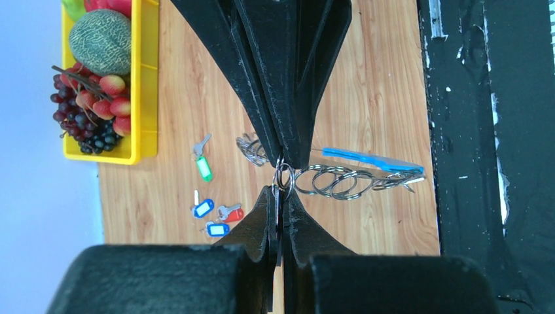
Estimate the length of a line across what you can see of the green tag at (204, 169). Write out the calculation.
Real size ~ 4.7 cm
Edge pixels: (199, 157), (209, 181)
Size in the image = sqrt((209 - 199)**2 + (181 - 157)**2) = 26 px
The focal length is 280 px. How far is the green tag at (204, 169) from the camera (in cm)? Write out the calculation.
Depth = focal length * real size / size in the image = 280 * 4.7 / 26 = 50.6 cm
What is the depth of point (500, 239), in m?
0.314
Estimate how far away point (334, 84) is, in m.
0.400
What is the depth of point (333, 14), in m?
0.127
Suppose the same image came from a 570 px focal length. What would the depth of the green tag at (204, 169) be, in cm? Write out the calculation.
Depth = focal length * real size / size in the image = 570 * 4.7 / 26 = 103.0 cm
